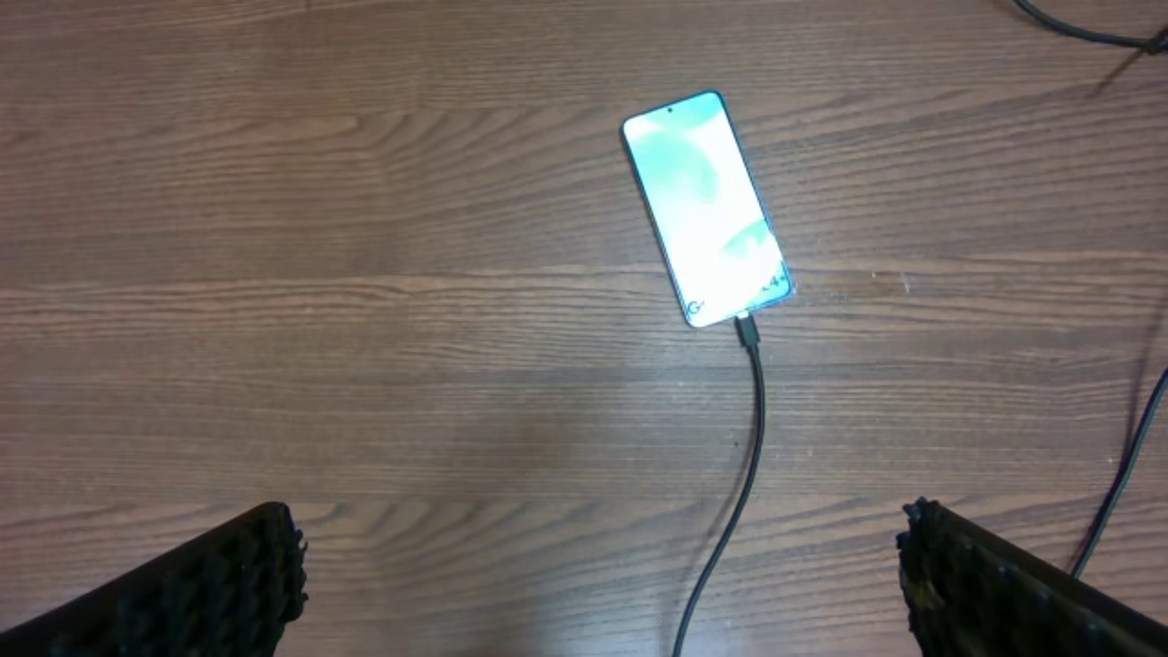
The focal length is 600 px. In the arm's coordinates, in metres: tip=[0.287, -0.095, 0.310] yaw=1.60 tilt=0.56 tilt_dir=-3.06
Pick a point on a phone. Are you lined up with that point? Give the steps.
Phone: at (712, 221)
Spot straight below the gripper: (598, 428)
Gap right in the image ≈ 0.078 m
Gap up in the image ≈ 0.142 m
Image right, in the arm's axes = (cos(yaw), sin(yaw)) = (cos(1.60), sin(1.60)) = (-0.029, 1.000)
Image up, in the arm's axes = (-sin(yaw), cos(yaw)) = (-1.000, -0.029)
Move = gap right × image right + gap up × image up = 0.078 × (-0.029, 1.000) + 0.142 × (-1.000, -0.029) = (-0.144, 0.074) m
Target = tip + move = (0.287, -0.095) + (-0.144, 0.074) = (0.143, -0.021) m
Distance to move = √((-0.144)² + 0.074²) = 0.162 m
Lined up (within 0.02 m)? 0.162 ≥ 0.02, so no
